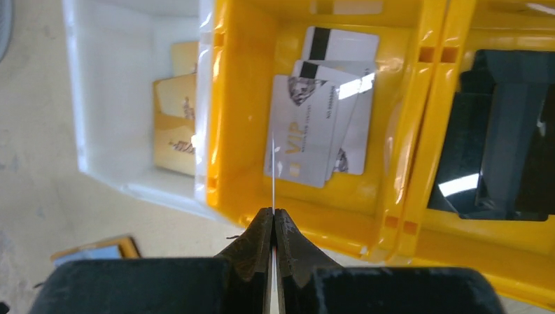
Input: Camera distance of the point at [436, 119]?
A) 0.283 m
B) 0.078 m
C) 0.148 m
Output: C)
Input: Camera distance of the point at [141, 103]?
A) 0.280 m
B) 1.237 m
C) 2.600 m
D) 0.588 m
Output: A)
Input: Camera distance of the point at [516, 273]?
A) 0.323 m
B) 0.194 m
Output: B)
